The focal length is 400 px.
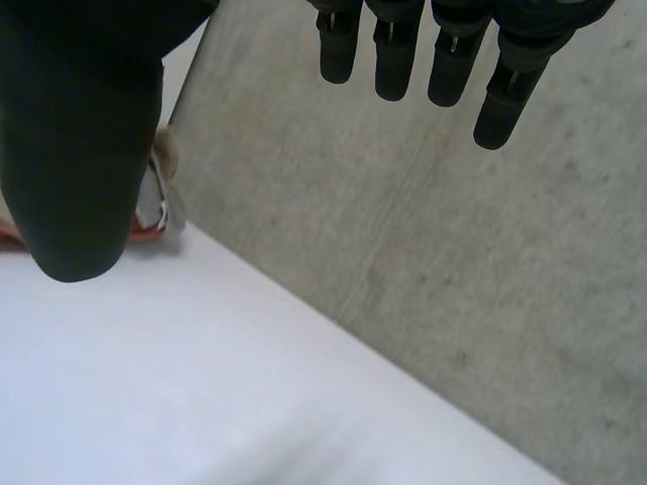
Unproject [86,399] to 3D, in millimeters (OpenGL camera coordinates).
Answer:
(-188, -129, -318)

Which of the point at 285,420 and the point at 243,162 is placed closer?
the point at 285,420

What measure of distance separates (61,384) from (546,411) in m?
0.610

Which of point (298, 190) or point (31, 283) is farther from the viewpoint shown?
point (298, 190)

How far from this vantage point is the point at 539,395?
1.896ft

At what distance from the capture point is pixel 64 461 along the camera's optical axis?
0.872ft

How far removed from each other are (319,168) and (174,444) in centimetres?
54.0

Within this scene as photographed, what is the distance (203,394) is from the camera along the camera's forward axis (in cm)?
38.3

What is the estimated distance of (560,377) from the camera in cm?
56.6

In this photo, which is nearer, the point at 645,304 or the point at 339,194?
the point at 645,304

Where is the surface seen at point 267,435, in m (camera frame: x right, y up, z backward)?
(-0.049, -0.184, -0.371)

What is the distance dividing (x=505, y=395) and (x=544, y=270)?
19.8cm

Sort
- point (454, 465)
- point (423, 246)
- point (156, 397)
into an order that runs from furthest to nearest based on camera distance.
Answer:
point (423, 246) > point (454, 465) > point (156, 397)

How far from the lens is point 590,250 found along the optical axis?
0.554 metres

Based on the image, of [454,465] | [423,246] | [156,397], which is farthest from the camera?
[423,246]

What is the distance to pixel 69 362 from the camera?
1.136 feet

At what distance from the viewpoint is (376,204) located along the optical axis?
69.9cm

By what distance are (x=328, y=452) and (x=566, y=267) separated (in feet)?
1.392

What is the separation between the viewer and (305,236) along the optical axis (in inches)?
29.93

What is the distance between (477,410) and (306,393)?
1.028ft

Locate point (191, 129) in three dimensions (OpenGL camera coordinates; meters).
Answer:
(-0.291, 0.249, -0.902)

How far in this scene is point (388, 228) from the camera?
68.7cm

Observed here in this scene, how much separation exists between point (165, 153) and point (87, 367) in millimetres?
370
